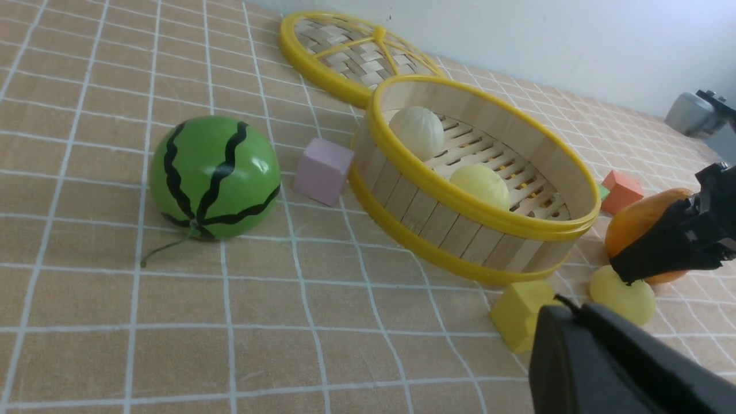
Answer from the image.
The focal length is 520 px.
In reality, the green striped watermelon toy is 3 inches wide.
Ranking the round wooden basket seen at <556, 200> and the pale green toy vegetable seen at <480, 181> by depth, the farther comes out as the round wooden basket.
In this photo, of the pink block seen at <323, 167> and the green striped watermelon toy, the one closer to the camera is the green striped watermelon toy.
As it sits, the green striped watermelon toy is 3 inches tall.
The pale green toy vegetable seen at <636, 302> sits 17 inches from the camera.
